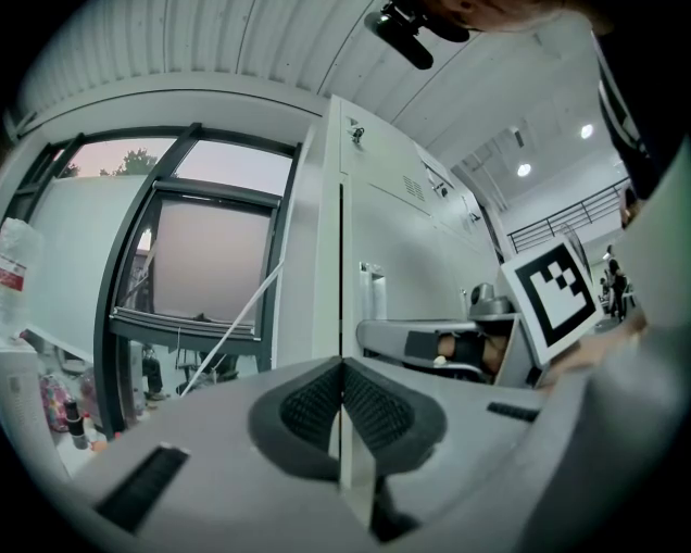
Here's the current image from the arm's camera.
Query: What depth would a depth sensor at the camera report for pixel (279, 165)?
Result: The range from the camera to pixel (279, 165) is 113.5 centimetres.
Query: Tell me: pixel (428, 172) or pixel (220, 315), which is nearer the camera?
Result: In the depth comparison of pixel (428, 172) and pixel (220, 315), the closer one is pixel (428, 172).
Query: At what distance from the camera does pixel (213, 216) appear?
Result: In camera coordinates, pixel (213, 216) has a depth of 80.7 centimetres.
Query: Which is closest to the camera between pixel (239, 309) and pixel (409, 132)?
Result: Of pixel (239, 309) and pixel (409, 132), nearest the camera position is pixel (239, 309).
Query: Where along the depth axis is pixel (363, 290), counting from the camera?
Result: From the viewpoint of this photo, pixel (363, 290) is 20.4 centimetres away.
